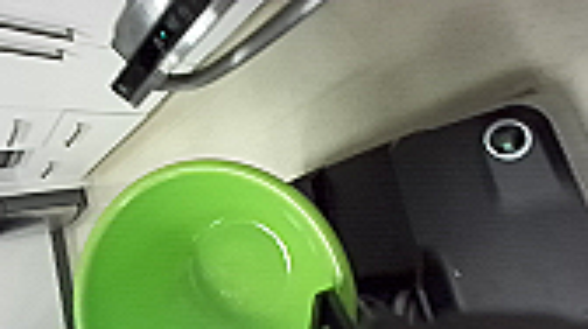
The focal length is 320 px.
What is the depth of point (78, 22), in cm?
88.7
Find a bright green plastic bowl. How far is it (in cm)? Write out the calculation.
Position in the image: (211, 253)
Opposite edges: (85, 245), (337, 245)
Size in pixels = 337 − 85 = 252 px
Physical size ≈ 14.1 cm
Distance from the camera = focal length × physical size / size in pixels = 320 × 14.1 / 252 = 17.9 cm
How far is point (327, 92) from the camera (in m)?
0.96
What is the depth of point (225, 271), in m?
0.19
